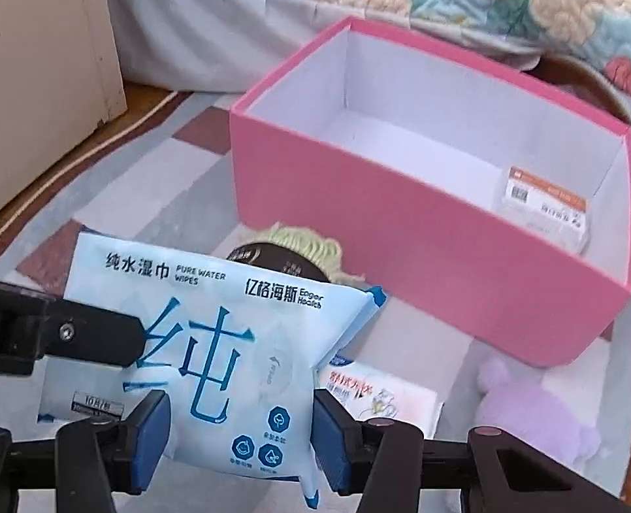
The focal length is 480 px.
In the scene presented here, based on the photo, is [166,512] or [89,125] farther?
[89,125]

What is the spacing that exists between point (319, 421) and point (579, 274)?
207 millimetres

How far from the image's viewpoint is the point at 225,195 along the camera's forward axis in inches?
16.28

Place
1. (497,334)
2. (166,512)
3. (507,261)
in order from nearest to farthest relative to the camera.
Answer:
1. (166,512)
2. (507,261)
3. (497,334)

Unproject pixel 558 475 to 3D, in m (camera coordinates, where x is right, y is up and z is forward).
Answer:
(0.043, -0.036, 0.070)

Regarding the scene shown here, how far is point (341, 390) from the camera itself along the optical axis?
0.283 metres

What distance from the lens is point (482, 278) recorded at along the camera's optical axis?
30.1cm

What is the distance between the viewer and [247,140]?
31.9 centimetres

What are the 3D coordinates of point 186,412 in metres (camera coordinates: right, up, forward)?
(-0.038, -0.047, 0.136)

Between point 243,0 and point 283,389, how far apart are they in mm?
442

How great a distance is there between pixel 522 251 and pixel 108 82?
0.422 m

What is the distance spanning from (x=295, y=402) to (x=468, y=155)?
1.323 ft

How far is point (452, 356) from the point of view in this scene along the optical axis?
0.332m

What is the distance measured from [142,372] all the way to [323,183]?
19.6 cm

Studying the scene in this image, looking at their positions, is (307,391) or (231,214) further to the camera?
(231,214)

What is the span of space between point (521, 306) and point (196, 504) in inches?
9.22

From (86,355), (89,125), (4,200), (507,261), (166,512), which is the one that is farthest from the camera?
(89,125)

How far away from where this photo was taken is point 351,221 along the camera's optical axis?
32.6 centimetres

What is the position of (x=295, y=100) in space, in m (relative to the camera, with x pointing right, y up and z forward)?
(-0.014, 0.131, 0.394)

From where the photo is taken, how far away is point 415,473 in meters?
0.074

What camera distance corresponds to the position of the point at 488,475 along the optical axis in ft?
0.237

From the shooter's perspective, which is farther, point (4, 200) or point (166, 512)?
point (4, 200)

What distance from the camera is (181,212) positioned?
39.5 cm
